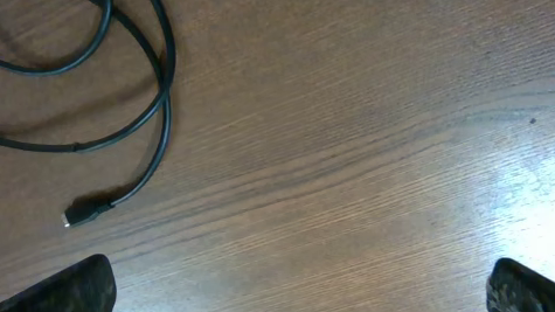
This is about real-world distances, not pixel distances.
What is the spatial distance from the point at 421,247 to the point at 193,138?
0.186m

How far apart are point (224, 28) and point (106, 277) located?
18.9 cm

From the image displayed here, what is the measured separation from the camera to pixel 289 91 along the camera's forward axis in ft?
0.839

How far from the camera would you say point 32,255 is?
12.86 inches

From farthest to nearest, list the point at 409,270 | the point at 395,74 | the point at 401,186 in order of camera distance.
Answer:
the point at 409,270
the point at 401,186
the point at 395,74

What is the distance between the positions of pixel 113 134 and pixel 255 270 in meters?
0.147

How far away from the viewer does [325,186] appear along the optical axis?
10.77 inches

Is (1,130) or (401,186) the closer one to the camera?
(401,186)

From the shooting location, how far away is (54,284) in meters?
0.078

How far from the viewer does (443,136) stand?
0.251 metres

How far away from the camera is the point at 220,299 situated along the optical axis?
317mm

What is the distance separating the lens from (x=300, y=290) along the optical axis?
0.997ft

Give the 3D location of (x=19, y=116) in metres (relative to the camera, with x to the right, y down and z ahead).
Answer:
(-0.189, -0.029, 0.288)

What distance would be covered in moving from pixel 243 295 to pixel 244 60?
0.186 metres

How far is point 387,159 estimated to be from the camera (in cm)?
26.1

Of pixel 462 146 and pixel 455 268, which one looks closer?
pixel 462 146

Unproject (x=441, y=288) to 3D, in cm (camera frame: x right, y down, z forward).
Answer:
(12.7, 10.2, 28.8)

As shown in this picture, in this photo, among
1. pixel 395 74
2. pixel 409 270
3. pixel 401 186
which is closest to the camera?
pixel 395 74

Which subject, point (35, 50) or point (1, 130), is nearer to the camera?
point (35, 50)

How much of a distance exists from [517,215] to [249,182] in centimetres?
19.4

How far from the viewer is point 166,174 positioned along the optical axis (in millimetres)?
287

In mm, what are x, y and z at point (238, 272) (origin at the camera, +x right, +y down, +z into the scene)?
(-30, 93, 306)

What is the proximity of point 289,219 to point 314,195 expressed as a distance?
0.027m
